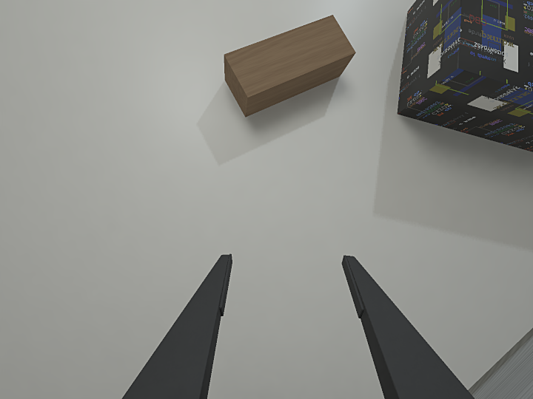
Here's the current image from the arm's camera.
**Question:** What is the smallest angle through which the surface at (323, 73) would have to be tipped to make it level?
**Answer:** 90°

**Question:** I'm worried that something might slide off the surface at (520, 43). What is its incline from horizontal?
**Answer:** 0°

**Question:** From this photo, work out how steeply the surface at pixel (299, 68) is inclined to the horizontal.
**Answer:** 0°

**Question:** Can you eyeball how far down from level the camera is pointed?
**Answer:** 77°

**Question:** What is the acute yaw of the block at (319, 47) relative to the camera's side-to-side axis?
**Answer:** 29°

